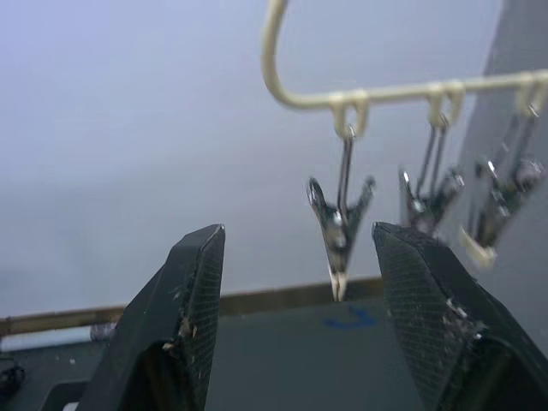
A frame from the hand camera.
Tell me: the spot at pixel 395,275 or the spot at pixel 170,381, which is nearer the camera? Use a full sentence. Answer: Of the spot at pixel 395,275 and the spot at pixel 170,381, the camera is closer to the spot at pixel 170,381.
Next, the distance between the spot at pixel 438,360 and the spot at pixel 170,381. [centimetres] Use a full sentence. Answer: The spot at pixel 170,381 lies at a distance from the spot at pixel 438,360 of about 5.2 centimeters.
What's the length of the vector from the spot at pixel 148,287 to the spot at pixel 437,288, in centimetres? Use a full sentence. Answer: A straight line from the spot at pixel 148,287 to the spot at pixel 437,288 would be 5.9 centimeters long.
